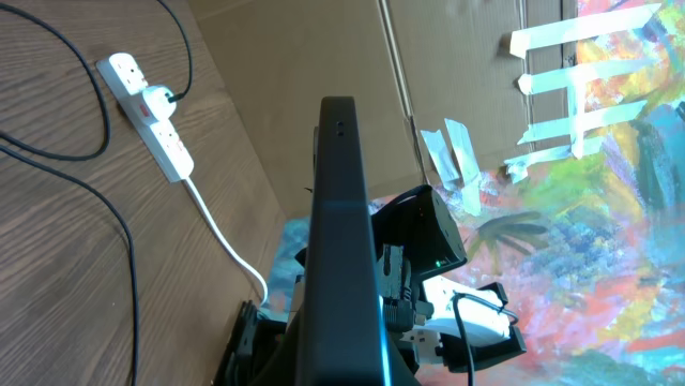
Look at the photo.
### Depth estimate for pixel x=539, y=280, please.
Pixel x=539, y=280 is at a depth of 120.0 cm.

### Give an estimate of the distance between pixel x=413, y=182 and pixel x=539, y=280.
The distance from pixel x=413, y=182 to pixel x=539, y=280 is 60.7 cm.

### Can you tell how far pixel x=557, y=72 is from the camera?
The z-distance from the camera to pixel x=557, y=72 is 86.4 cm.

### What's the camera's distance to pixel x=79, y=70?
The camera depth at pixel x=79, y=70 is 46.0 cm.

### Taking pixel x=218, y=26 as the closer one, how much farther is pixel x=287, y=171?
The depth of pixel x=287, y=171 minus the depth of pixel x=218, y=26 comes out to 17.2 cm.

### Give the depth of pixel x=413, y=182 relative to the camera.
The distance from the camera to pixel x=413, y=182 is 102.4 cm.

